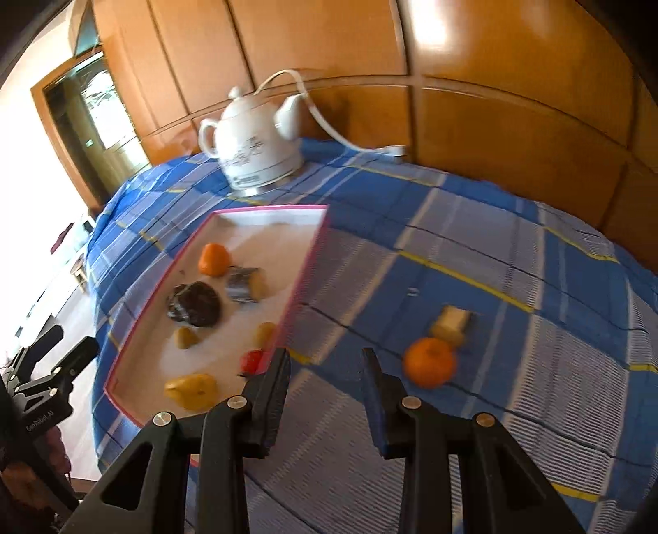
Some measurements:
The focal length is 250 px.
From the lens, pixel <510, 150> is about 276mm away.
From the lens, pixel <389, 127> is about 386mm away.
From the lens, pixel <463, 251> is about 257mm away.
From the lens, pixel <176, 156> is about 918mm away.
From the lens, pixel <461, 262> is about 248mm away.
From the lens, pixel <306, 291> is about 260mm away.
